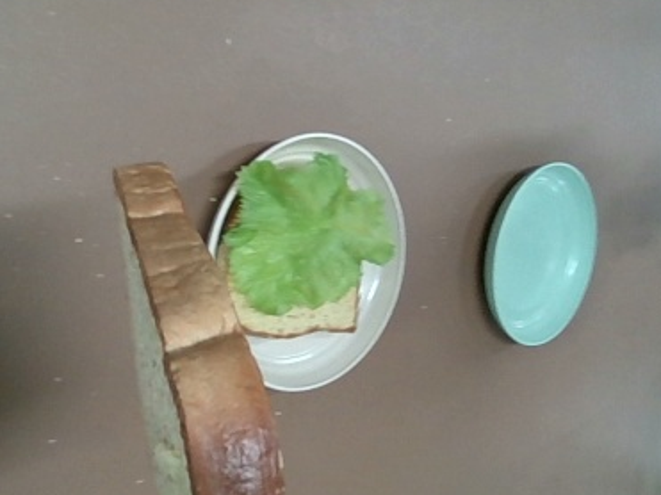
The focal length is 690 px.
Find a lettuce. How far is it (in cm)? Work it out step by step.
Location: (309, 228)
Opposite edges: (293, 166), (321, 302)
Apparent size = √((321 - 293)² + (302 - 166)²) = 139 px
Real size ≈ 10.3 cm
Depth = focal length · real size / apparent size = 690 · 10.3 / 139 = 51.1 cm
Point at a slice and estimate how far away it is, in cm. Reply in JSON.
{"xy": [209, 415], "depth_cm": 13.2}
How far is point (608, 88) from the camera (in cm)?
82.3
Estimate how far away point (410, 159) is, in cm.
62.0
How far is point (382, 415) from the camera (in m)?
0.656
